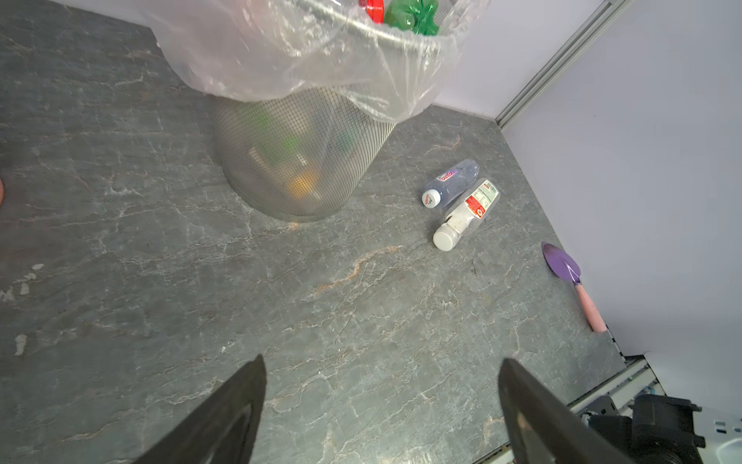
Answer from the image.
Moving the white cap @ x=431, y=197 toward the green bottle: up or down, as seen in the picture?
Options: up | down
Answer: up
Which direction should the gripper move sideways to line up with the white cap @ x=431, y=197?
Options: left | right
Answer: right
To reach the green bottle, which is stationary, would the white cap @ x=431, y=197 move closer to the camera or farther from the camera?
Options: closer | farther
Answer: closer
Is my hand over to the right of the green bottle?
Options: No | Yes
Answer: No
